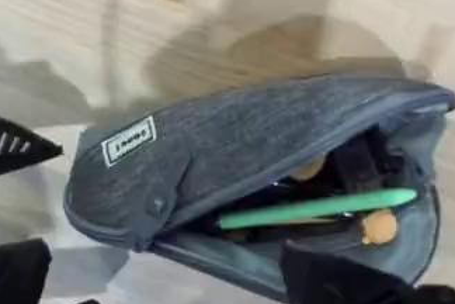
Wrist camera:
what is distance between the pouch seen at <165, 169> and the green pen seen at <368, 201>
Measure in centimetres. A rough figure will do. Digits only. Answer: 12
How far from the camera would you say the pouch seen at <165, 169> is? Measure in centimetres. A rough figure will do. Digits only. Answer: 28
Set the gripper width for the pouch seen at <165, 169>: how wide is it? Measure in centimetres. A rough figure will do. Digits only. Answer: 12
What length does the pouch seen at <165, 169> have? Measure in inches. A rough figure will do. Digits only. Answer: 8
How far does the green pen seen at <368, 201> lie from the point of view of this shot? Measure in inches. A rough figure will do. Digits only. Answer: 12
